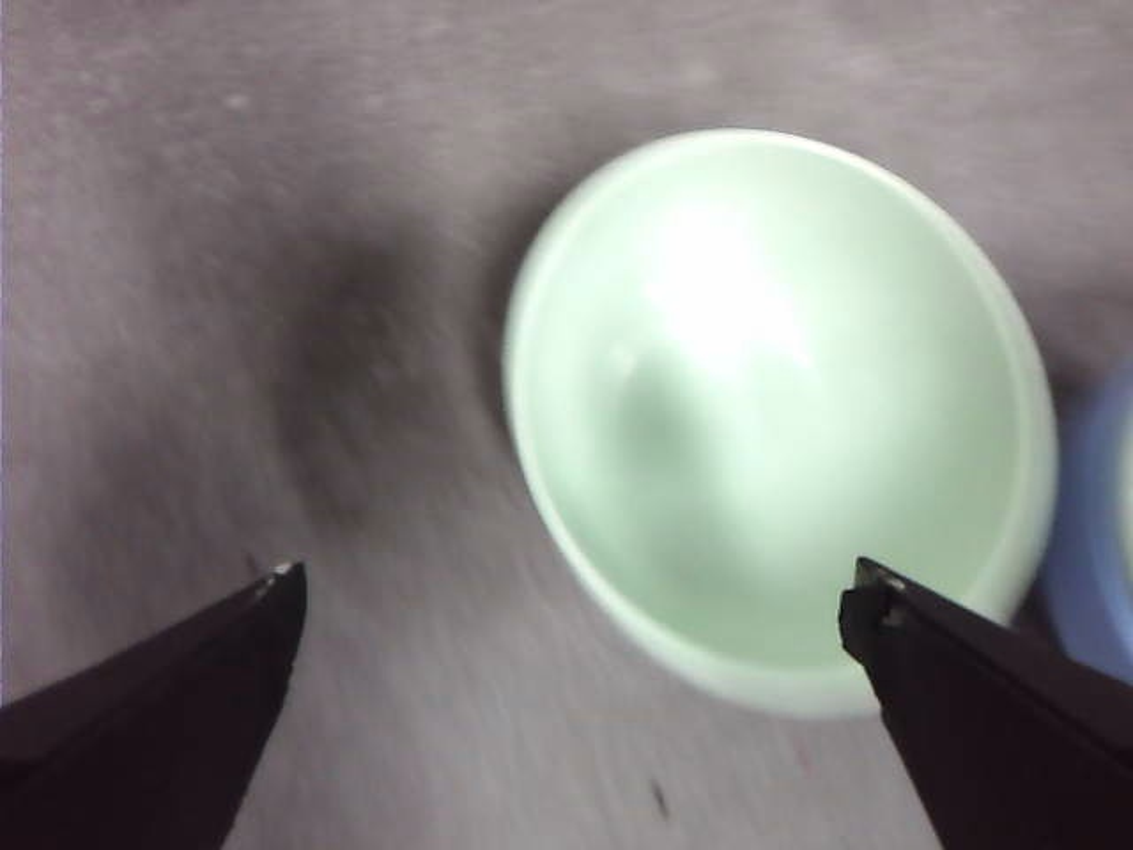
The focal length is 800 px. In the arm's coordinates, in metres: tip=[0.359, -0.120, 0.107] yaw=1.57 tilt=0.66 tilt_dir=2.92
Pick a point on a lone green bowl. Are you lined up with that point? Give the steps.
Lone green bowl: at (762, 388)
Going straight down, the gripper lands at: (521, 620)
Error right in the picture ≈ 0.074 m
Error up in the picture ≈ 0.071 m
Picture right, in the arm's axes = (cos(yaw), sin(yaw)) = (cos(1.57), sin(1.57)) = (0.001, 1.000)
Picture up, in the arm's axes = (-sin(yaw), cos(yaw)) = (-1.000, 0.001)
Move = error right × picture right + error up × picture up = 0.074 × (0.001, 1.000) + 0.071 × (-1.000, 0.001) = (-0.071, 0.074) m
Goal = tip + move = (0.359, -0.120) + (-0.071, 0.074) = (0.288, -0.046) m
Length of the move = √((-0.071)² + 0.074²) = 0.103 m
Lined up (within 0.02 m)? 0.103 ≥ 0.02, so no
